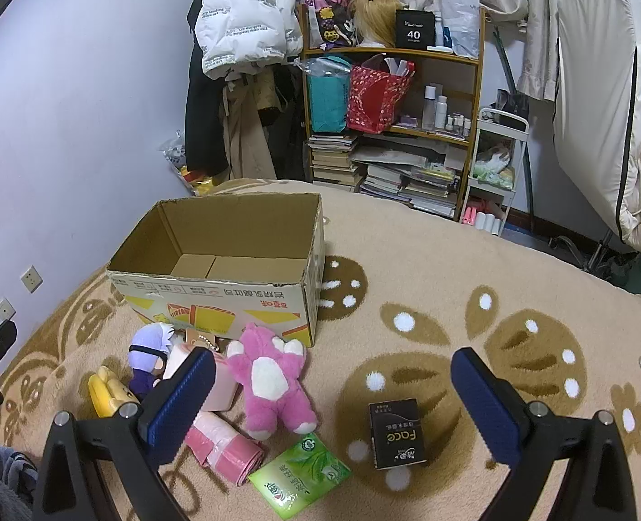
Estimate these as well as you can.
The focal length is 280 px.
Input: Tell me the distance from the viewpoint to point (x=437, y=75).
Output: roughly 919 millimeters
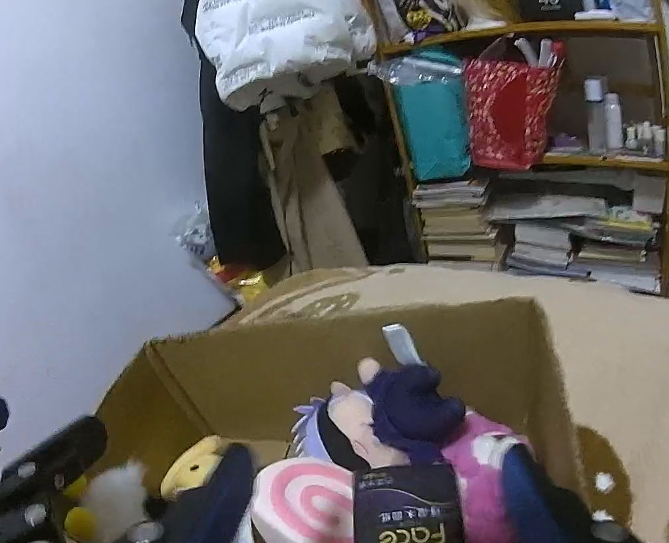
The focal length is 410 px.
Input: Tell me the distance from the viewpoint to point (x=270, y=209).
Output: roughly 1104 millimeters
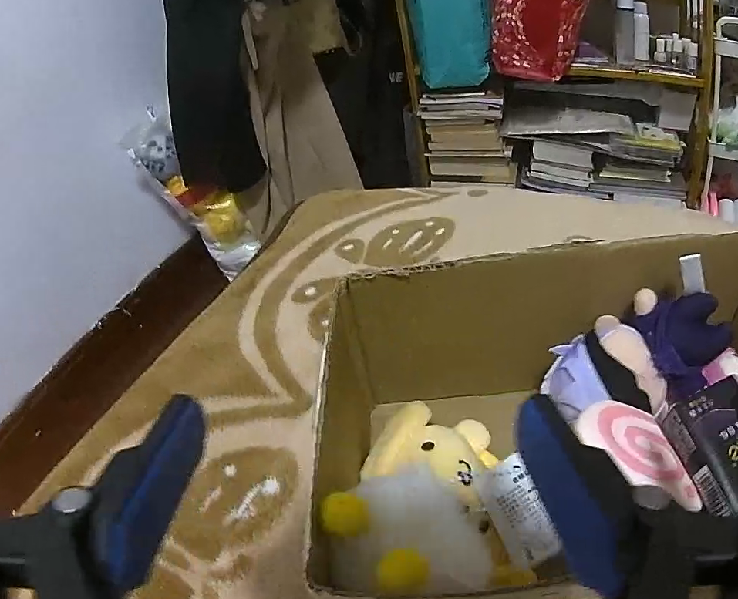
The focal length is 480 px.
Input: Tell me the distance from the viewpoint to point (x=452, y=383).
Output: roughly 277 millimeters
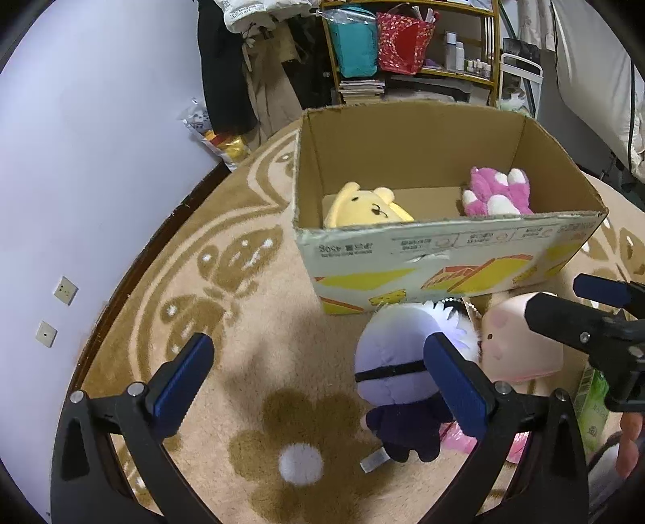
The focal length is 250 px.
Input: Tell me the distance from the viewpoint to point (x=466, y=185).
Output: roughly 254 millimeters
